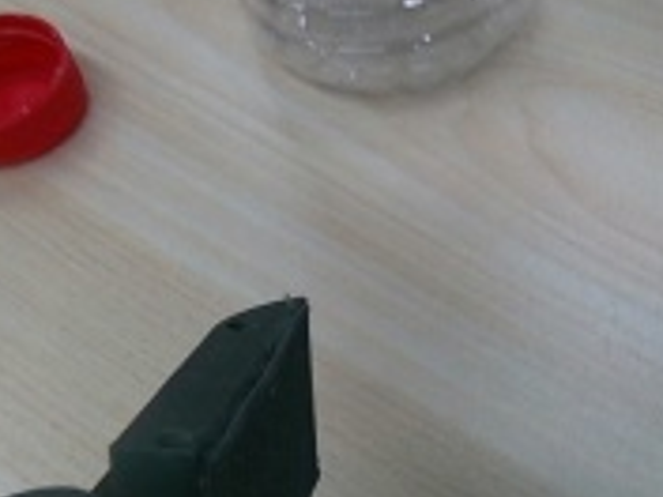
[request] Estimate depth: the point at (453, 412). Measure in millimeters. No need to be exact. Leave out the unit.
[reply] 133
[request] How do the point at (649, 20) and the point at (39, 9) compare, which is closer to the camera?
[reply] point at (649, 20)
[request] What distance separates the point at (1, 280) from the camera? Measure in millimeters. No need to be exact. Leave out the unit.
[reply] 165
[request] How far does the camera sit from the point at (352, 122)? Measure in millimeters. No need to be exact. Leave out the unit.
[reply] 172
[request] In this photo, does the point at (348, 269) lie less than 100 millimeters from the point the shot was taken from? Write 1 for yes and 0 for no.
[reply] 0
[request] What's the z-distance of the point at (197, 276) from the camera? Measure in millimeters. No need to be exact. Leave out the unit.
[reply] 158
